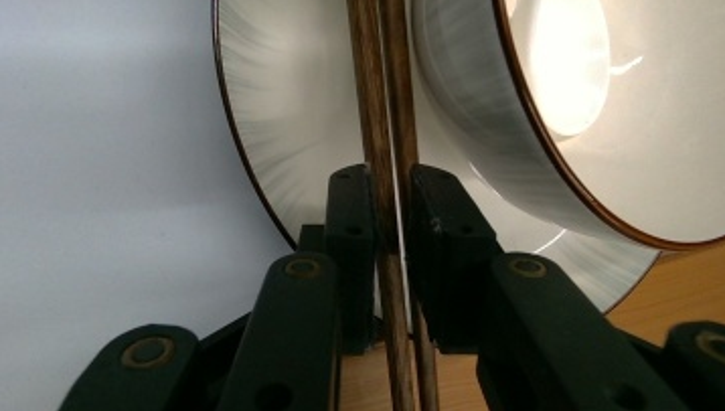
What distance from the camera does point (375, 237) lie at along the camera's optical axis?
0.087 meters

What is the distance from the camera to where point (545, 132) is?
80 mm

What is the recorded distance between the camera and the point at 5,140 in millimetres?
106

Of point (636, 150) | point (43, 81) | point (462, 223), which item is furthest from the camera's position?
point (636, 150)

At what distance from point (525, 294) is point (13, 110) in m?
0.123

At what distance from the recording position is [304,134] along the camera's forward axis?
0.125 metres

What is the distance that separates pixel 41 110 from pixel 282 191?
0.207 ft

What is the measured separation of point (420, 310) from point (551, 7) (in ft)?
0.312

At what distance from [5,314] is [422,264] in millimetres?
103

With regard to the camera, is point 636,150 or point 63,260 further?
point 636,150

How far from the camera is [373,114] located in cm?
9.0

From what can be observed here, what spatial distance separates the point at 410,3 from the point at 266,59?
0.041 metres

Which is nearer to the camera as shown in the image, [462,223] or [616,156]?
[462,223]

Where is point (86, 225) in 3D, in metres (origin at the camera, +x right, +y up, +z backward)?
(-0.072, -0.005, -0.113)

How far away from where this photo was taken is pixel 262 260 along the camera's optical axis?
0.133 meters

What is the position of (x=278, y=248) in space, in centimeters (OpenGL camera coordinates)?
(-2.6, -1.3, -13.5)

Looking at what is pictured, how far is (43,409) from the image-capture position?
4.40 inches

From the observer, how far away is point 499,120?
0.284 feet

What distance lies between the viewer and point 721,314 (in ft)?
0.740

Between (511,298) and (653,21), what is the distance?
0.391ft

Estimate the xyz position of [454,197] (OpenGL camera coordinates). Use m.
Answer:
(0.019, 0.002, -0.089)

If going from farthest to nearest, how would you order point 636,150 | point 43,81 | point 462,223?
1. point 636,150
2. point 43,81
3. point 462,223

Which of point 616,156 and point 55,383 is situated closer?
point 55,383
